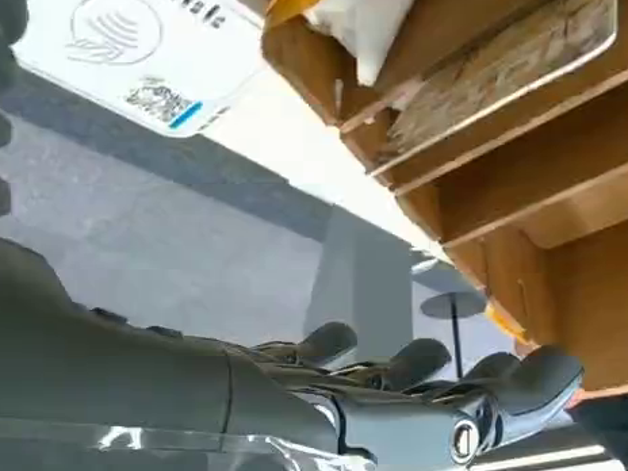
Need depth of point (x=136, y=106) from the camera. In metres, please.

Maybe 0.240 m.

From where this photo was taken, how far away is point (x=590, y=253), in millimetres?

It's roughly 205 mm from the lens.

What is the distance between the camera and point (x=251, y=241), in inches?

82.9 in or so.

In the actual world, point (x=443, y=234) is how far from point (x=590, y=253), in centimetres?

~6.7 cm

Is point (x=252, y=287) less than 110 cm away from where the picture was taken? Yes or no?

No.

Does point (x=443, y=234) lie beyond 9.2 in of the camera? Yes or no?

No.

